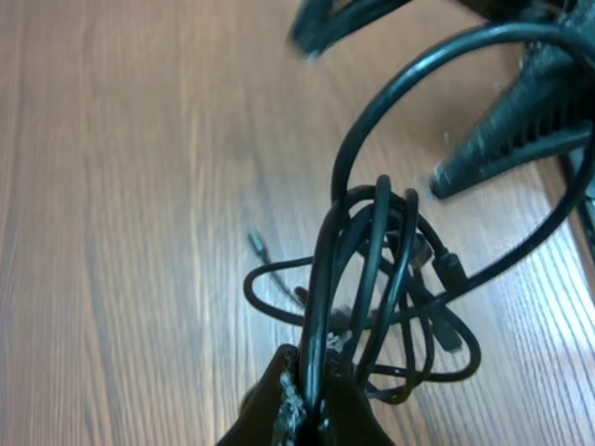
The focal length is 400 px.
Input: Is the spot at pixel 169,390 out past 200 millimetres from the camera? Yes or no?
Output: Yes
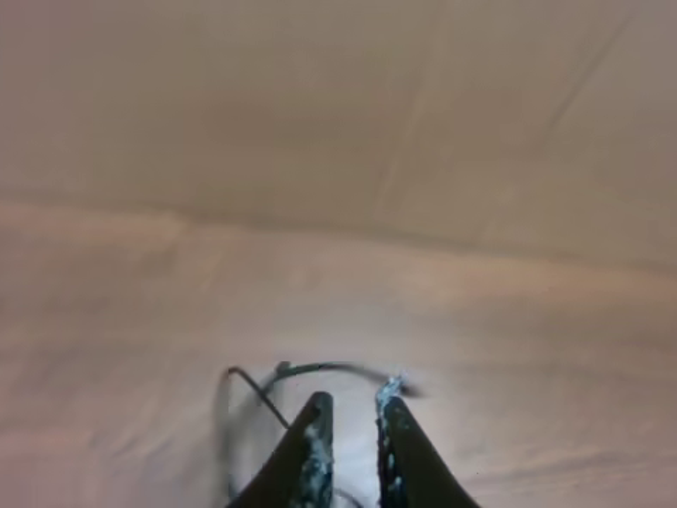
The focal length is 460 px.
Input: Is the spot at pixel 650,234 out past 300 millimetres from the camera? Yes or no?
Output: Yes
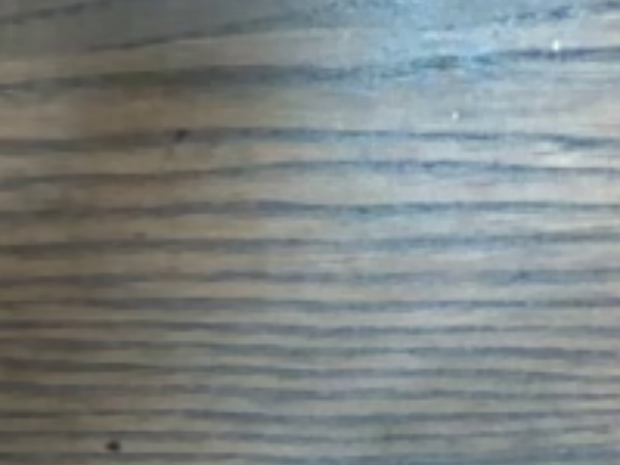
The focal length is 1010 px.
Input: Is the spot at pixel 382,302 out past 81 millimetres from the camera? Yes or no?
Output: Yes
